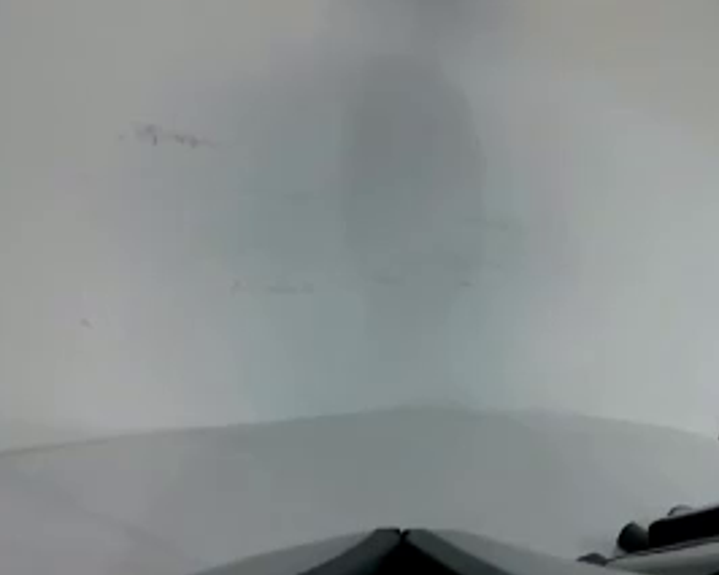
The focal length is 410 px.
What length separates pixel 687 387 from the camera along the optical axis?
0.854 m

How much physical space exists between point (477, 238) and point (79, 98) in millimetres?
493

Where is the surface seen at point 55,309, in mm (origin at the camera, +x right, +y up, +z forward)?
(-313, -15, 374)

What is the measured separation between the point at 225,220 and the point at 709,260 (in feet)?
3.537

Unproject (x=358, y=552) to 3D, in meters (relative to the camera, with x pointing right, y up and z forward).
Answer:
(-0.001, -0.063, 0.086)

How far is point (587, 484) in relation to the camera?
14.12 inches

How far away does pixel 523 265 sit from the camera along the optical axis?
58.1 cm

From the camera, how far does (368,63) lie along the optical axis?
45.9 cm

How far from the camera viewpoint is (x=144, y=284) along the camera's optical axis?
1.331ft

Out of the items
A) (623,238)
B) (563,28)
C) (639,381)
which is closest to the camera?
(563,28)

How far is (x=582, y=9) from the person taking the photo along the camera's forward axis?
0.563m

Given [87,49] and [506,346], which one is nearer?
[87,49]

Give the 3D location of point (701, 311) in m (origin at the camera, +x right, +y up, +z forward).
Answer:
(0.859, -0.041, 0.827)

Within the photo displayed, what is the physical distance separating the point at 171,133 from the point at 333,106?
177 mm

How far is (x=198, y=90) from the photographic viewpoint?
0.400 metres

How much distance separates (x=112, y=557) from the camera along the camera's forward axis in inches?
9.22

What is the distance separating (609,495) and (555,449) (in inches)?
4.17

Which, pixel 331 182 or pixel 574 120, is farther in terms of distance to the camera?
pixel 574 120

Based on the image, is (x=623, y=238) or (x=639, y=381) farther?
(x=639, y=381)

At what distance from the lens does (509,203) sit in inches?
21.95

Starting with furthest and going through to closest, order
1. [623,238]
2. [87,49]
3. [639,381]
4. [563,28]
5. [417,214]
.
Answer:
[639,381] > [623,238] > [563,28] > [417,214] > [87,49]

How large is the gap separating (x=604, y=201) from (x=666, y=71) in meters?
0.362

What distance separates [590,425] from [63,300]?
682 millimetres
